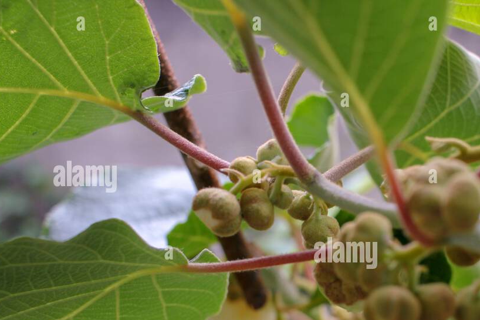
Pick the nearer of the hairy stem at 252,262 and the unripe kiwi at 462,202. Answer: the unripe kiwi
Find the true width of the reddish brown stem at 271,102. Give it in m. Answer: 0.004 metres
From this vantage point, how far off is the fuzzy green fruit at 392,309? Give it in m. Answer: 0.239 metres
